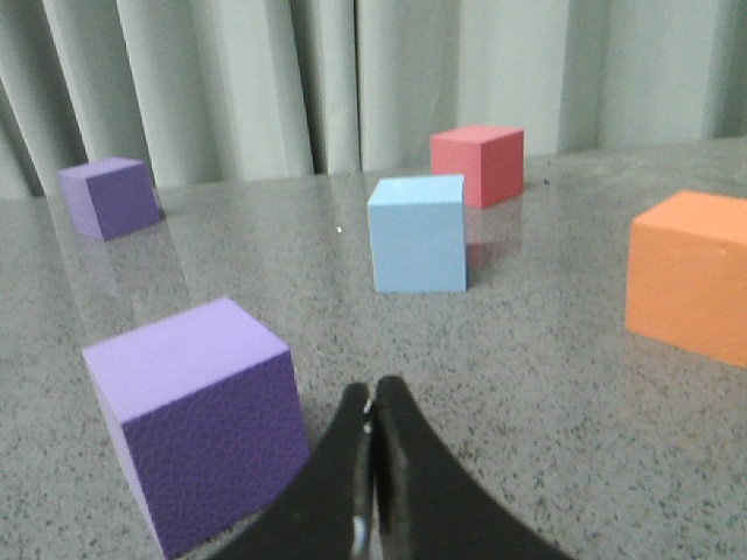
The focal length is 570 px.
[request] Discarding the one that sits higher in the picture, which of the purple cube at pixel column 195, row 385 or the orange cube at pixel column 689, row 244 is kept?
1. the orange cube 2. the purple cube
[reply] 2
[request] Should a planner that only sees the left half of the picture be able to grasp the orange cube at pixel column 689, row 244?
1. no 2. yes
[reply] 1
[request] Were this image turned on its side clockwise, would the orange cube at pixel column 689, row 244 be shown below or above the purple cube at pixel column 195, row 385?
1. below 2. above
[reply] 1
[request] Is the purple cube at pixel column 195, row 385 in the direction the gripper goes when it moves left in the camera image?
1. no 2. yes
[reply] 2
